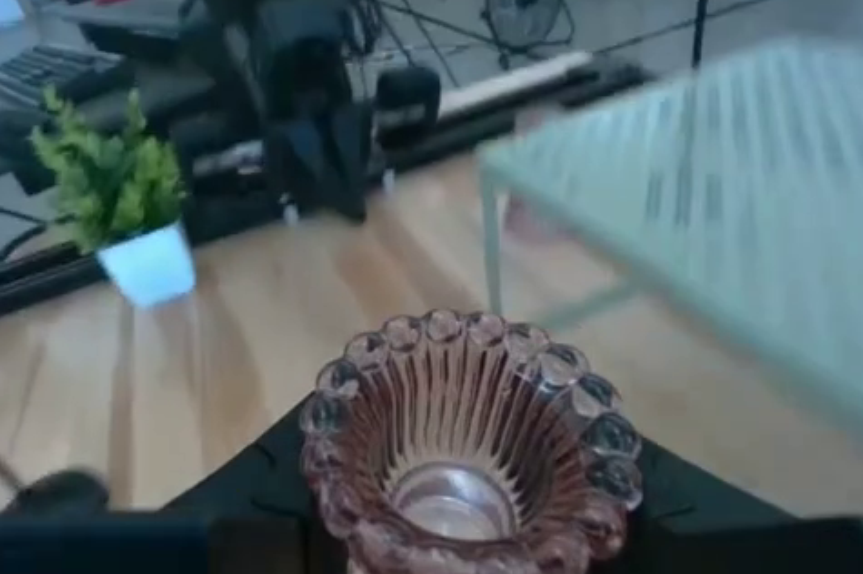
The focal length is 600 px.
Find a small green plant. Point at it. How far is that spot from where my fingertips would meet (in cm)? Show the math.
Where the fingertips would meet: pixel (439, 398), depth ≈ 10.9 cm
Small green plant: pixel (120, 191), depth ≈ 45.0 cm
Forward = object depth - fingertip depth = 45.0 - 10.9 = 34.1 cm
Right of the fingertips ≈ -20.9 cm
Down from the fingertips ≈ -9.9 cm
Distance = √(forward² + right² + down²) = √(34.1² + (-20.9)² + (-9.9)²) = 41.2 cm
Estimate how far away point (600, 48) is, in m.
3.19
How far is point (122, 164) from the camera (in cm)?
44.5
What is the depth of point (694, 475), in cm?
6.8
